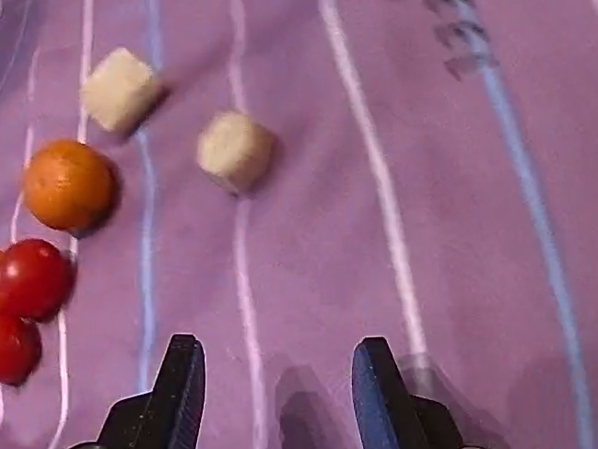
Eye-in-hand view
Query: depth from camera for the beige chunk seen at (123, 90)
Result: about 214 mm
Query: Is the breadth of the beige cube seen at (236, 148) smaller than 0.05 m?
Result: yes
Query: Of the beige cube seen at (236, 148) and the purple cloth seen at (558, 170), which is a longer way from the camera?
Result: the beige cube
